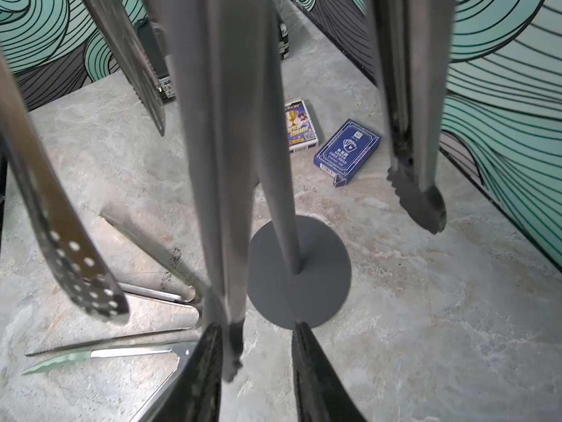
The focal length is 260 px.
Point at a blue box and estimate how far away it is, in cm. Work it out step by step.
Pixel: (353, 142)
Edge pixels: (330, 138), (361, 164)
Apparent span = sqrt((361 - 330)^2 + (164 - 138)^2) = 40 px
Actual span ≈ 6.2 cm
Distance = focal length * actual span / apparent span = 260 * 6.2 / 40 = 40.3 cm
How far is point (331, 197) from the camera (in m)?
0.39
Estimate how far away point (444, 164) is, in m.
0.38
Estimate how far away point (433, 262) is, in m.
0.33
